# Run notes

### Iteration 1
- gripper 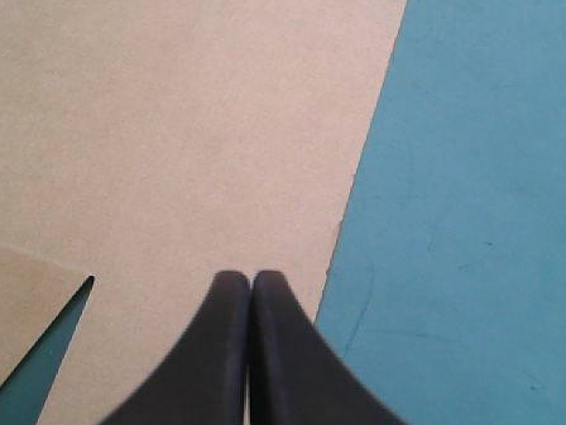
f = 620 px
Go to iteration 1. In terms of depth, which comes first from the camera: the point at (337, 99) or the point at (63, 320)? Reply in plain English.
The point at (63, 320) is closer.
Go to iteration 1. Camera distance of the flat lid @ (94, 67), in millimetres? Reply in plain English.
Around 317 mm.

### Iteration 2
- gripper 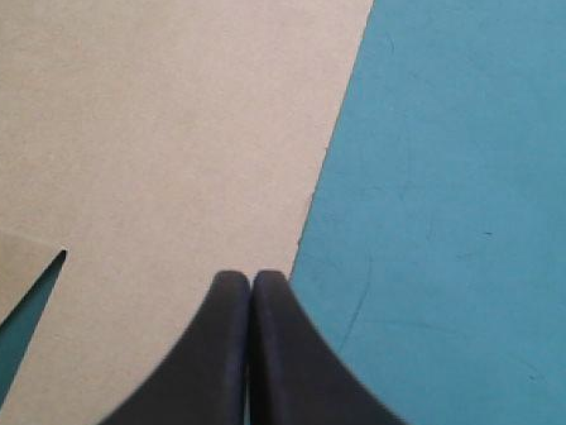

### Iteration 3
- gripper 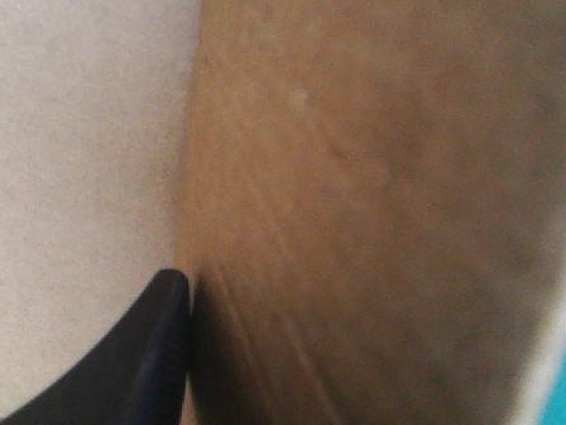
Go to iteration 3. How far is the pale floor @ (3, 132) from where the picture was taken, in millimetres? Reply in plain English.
Maybe 144 mm.
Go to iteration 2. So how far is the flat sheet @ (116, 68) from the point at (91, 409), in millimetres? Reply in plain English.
Somewhere around 162 mm.

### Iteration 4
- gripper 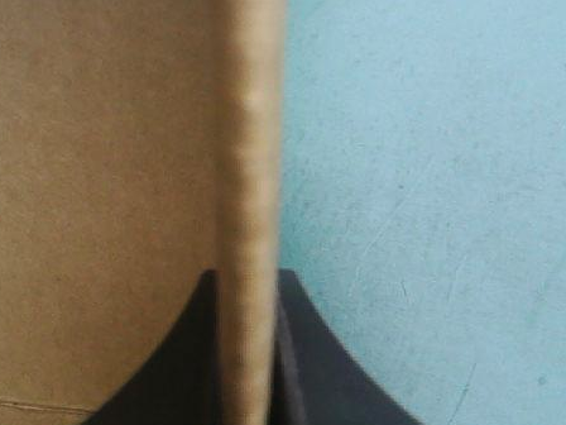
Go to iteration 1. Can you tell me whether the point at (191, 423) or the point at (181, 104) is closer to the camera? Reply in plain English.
The point at (191, 423) is in front.
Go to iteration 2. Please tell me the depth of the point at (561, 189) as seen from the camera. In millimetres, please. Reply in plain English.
Depth: 316 mm.
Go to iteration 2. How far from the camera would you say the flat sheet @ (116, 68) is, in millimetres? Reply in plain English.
313 mm, roughly.
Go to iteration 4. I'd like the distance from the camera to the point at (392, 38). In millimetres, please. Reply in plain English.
I'd say 369 mm.
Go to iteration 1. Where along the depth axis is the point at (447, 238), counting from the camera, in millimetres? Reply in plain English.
Close to 306 mm.
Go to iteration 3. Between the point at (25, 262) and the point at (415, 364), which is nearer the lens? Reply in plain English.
It's the point at (415, 364).
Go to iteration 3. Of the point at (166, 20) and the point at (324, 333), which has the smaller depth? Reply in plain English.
The point at (324, 333).
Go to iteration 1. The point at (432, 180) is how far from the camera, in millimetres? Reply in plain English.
I'd estimate 315 mm.
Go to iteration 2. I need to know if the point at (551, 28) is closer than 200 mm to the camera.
no
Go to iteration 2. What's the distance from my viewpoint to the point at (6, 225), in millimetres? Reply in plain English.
That's 283 mm.
